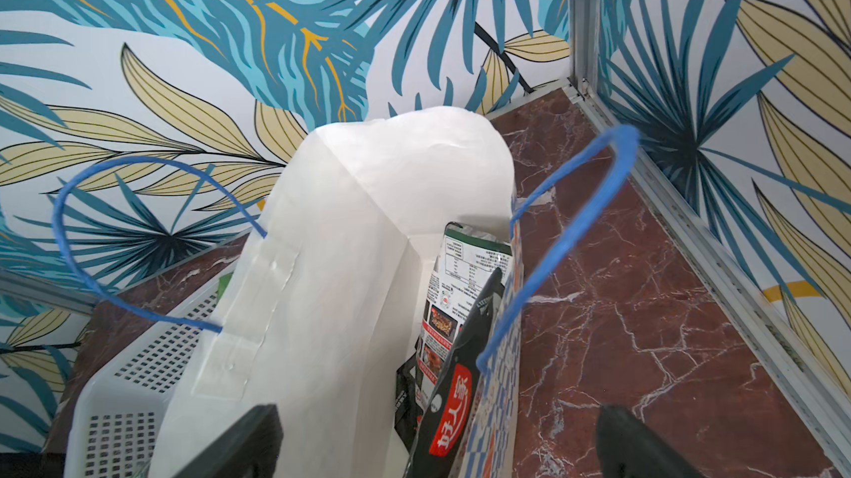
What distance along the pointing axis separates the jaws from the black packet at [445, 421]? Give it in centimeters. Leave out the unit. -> 6.4
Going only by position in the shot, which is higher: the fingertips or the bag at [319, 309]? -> The bag at [319, 309]
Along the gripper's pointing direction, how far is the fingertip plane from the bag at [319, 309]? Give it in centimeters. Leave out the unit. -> 20.9
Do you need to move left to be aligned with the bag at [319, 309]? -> Yes
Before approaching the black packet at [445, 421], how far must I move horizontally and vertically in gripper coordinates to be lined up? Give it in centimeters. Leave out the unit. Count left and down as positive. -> [-0.5, 8.9]
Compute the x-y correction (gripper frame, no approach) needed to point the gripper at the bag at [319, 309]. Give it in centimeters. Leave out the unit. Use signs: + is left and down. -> [12.0, 13.1]
